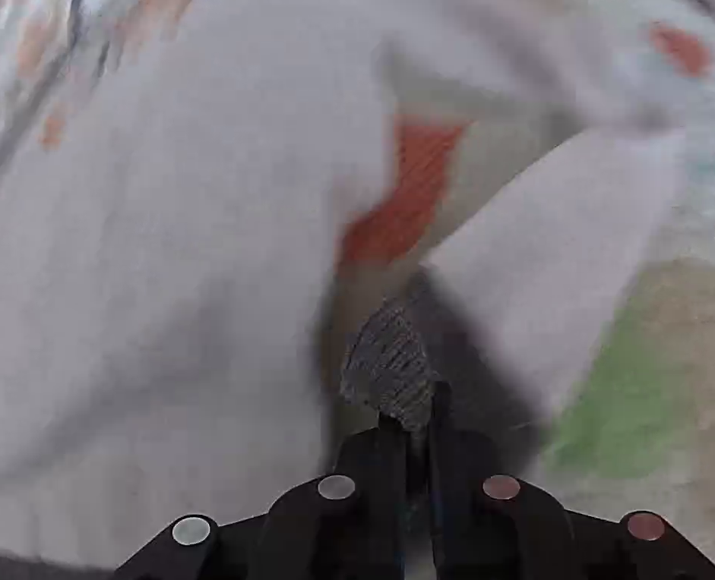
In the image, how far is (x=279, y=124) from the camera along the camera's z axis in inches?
7.82

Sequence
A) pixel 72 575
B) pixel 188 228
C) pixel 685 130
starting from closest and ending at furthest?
pixel 72 575, pixel 188 228, pixel 685 130

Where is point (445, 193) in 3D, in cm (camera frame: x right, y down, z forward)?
(3.5, -3.9, 18.4)

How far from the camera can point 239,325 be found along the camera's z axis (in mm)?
160

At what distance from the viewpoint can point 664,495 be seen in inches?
4.89

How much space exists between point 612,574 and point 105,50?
336 millimetres

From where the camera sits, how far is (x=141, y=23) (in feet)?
0.80

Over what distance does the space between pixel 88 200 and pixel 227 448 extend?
12.9 centimetres

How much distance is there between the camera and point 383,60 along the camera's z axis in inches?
8.85

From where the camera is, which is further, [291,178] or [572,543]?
[291,178]

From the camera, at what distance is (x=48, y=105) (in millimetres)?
220

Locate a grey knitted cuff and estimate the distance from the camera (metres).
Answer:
[392, 365], 0.121 metres

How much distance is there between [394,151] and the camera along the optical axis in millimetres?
194

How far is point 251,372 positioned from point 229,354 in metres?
0.01

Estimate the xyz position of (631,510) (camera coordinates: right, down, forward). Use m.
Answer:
(0.089, 0.076, 0.124)

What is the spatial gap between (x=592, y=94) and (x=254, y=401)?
223 millimetres

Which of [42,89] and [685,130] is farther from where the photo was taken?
[42,89]

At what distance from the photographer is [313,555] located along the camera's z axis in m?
0.07
